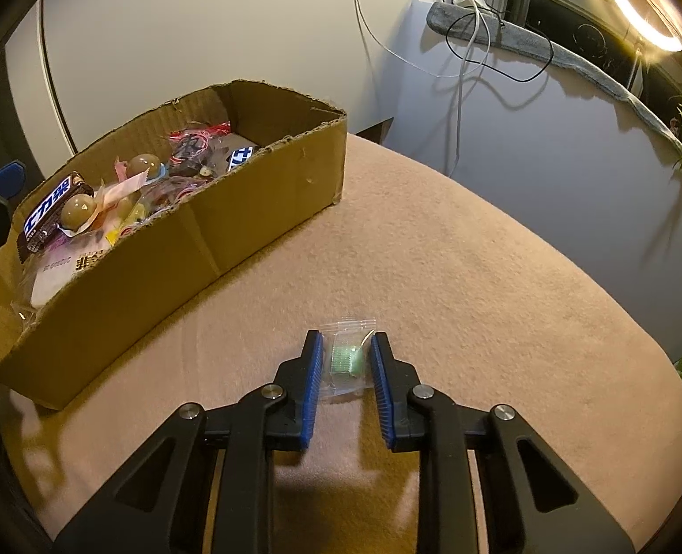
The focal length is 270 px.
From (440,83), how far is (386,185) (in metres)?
0.468

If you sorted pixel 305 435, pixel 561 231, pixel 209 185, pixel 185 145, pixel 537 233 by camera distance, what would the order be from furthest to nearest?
pixel 537 233
pixel 561 231
pixel 185 145
pixel 209 185
pixel 305 435

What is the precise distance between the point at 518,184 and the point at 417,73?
1.096ft

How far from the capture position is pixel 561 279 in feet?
0.504

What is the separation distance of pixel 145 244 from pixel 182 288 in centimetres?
3.9

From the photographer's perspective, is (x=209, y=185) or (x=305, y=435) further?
(x=209, y=185)

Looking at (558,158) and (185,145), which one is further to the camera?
(558,158)

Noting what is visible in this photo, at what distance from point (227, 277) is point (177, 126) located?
0.172 metres

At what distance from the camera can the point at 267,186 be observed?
0.395ft

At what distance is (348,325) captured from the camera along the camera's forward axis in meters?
0.131

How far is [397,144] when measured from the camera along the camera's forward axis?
0.633m

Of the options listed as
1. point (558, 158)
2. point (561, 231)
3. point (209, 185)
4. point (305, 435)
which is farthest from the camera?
point (561, 231)

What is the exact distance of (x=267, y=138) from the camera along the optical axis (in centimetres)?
20.6

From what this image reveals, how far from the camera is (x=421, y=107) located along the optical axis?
519 mm

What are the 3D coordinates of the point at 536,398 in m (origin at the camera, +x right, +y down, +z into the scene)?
(0.106, 0.067, 0.108)

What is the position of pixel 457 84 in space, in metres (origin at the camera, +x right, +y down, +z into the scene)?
(0.245, -0.404, 0.426)

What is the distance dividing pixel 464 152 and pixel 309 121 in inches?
20.01

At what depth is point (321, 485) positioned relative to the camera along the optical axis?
88 millimetres

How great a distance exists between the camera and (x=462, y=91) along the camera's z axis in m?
0.430

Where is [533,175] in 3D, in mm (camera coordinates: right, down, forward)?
(410, -213, 442)

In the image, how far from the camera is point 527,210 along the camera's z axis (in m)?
0.498

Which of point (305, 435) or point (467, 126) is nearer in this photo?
point (305, 435)

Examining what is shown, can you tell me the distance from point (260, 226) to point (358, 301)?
6.5 centimetres
